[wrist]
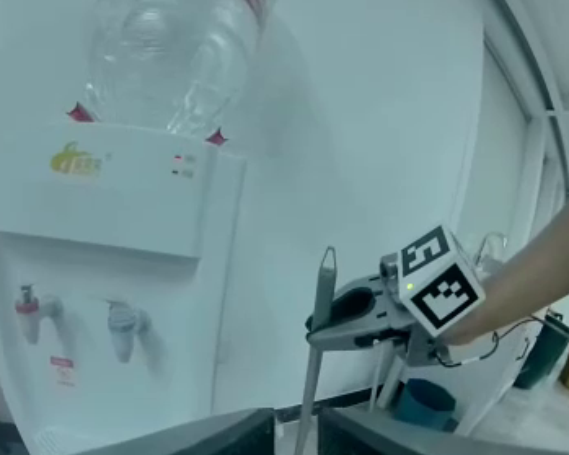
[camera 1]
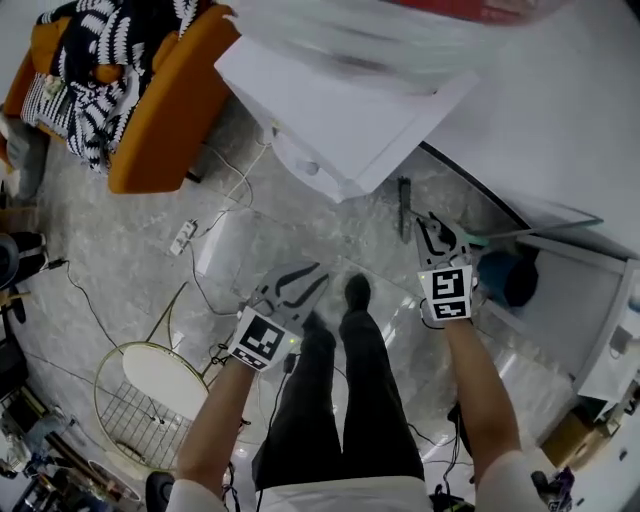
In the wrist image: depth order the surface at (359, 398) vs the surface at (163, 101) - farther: the surface at (359, 398)
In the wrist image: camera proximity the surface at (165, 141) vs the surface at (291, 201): the surface at (165, 141)
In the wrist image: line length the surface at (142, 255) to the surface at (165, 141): 11.2 cm
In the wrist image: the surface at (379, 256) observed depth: 89.3 cm
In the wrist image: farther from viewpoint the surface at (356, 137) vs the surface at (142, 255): the surface at (356, 137)
